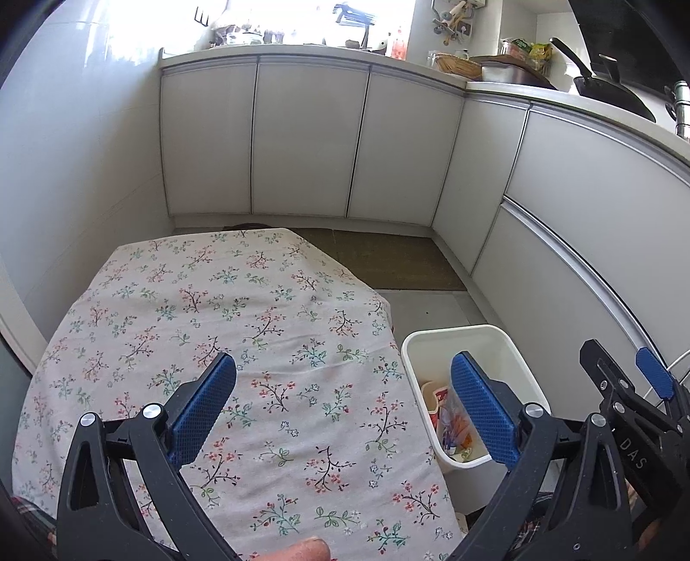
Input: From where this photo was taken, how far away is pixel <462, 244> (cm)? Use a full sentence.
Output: In this image, the depth of pixel <462, 244> is roughly 93.7 centimeters.
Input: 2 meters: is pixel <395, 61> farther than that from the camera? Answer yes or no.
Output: no
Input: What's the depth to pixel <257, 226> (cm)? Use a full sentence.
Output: The distance from the camera to pixel <257, 226> is 109.7 centimeters.
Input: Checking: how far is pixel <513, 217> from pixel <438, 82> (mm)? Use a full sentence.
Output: Taking depth into account, pixel <513, 217> and pixel <438, 82> are 605 millimeters apart.
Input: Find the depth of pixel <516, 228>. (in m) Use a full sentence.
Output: Seen from the camera, pixel <516, 228> lies at a depth of 0.644 meters.
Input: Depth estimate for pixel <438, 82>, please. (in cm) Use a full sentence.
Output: In camera coordinates, pixel <438, 82> has a depth of 76.2 centimeters.
